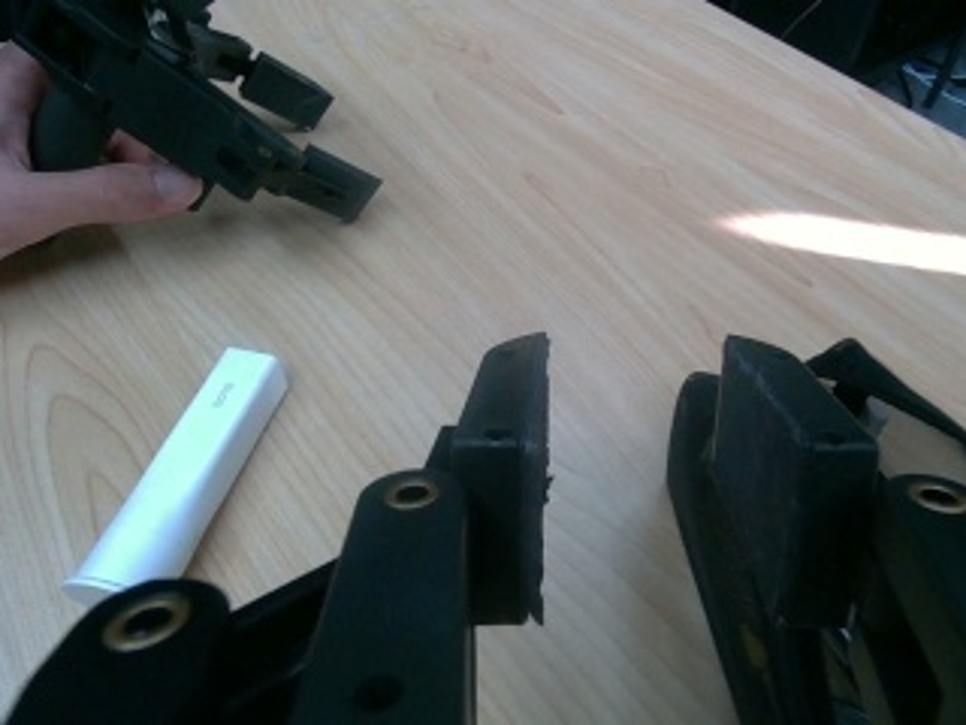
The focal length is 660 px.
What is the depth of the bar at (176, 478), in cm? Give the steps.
True size ≈ 2.4 cm
Endpoints: (151, 461), (218, 508)
Apparent size = √((218 − 151)² + (508 − 461)²) = 82 px
Distance = focal length × true size ÷ apparent size = 660 × 2.4 ÷ 82 = 19.3 cm
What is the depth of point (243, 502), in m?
0.217
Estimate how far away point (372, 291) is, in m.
0.282
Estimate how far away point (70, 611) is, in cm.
19.2
